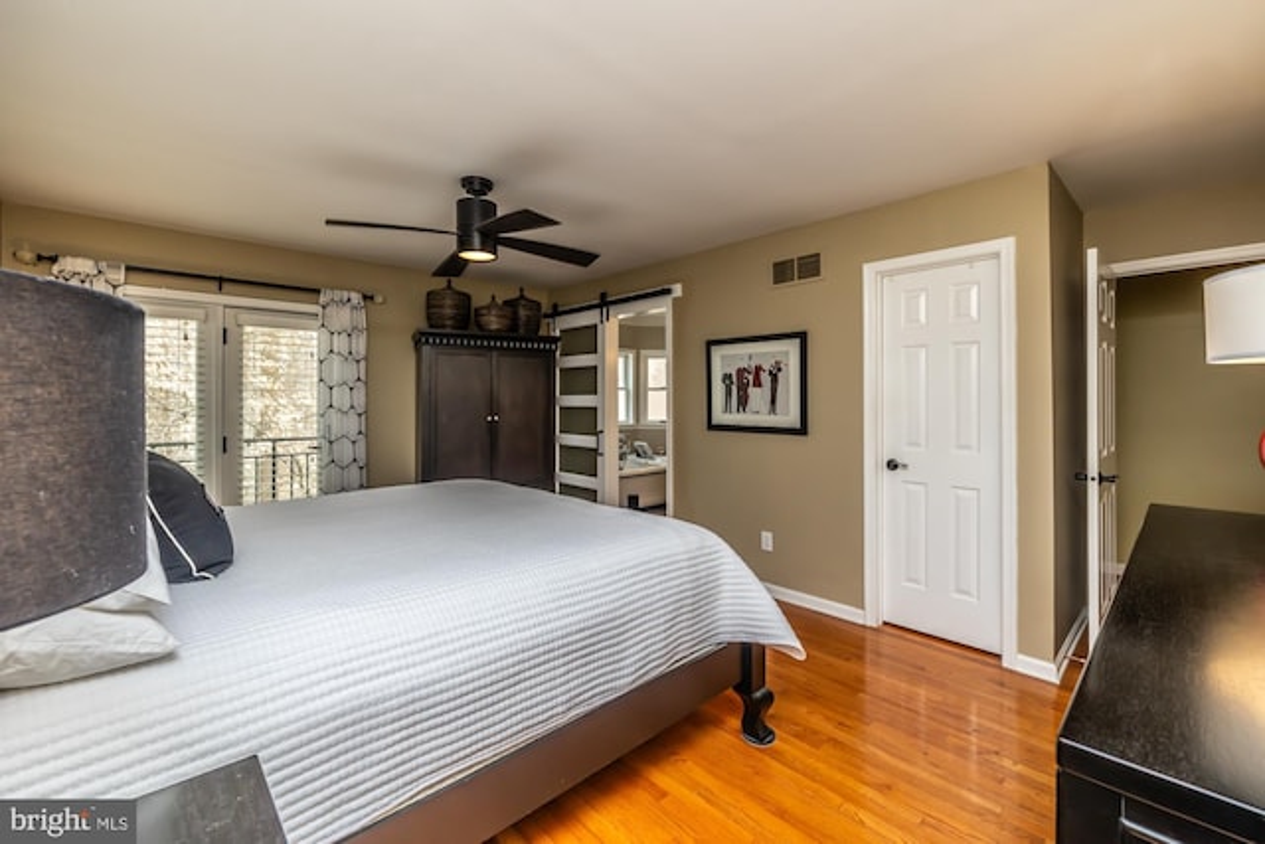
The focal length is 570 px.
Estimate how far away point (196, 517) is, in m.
1.618
